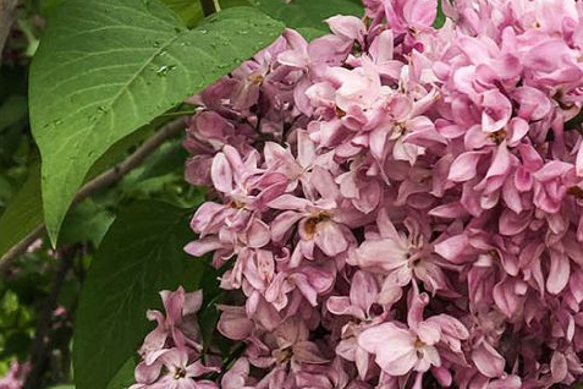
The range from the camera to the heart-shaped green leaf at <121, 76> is 44.7 cm.
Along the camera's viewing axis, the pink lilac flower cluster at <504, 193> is 40.8 cm out.
